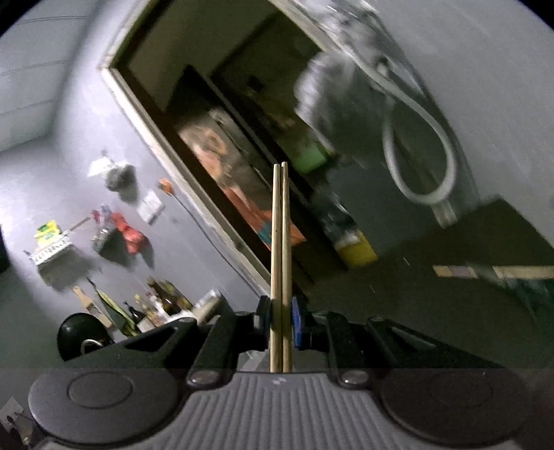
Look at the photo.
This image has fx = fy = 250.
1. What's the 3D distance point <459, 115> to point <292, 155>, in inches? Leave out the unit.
69.6
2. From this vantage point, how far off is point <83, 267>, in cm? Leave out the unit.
113.1
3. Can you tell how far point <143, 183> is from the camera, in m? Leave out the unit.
1.013
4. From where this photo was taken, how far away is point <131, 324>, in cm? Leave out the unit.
119.2
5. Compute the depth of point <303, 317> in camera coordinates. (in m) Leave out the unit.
0.104
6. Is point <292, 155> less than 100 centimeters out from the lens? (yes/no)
no
